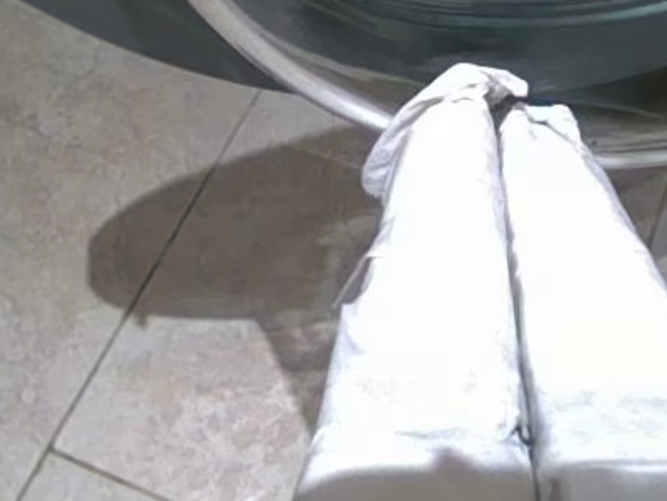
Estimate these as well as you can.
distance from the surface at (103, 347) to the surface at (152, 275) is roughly 6.4 centimetres
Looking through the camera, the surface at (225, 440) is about 75.8 centimetres away.
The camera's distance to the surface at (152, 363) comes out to 78.5 centimetres.
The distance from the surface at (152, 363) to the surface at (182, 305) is 4.9 centimetres.
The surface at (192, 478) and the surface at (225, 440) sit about 3.4 centimetres from each other.
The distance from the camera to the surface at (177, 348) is 79.0 centimetres.
